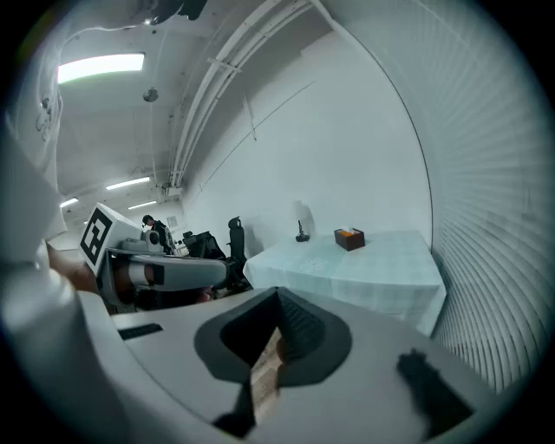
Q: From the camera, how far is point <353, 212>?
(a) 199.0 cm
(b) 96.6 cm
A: b
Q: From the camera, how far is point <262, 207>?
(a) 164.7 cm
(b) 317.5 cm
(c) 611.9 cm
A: a
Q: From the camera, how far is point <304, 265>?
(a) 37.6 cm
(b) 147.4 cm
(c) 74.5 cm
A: c
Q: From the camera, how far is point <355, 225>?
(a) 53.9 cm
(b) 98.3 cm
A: b
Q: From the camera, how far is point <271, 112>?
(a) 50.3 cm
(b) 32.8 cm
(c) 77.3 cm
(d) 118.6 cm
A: d
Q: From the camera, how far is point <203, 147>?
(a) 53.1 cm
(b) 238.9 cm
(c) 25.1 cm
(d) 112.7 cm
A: b
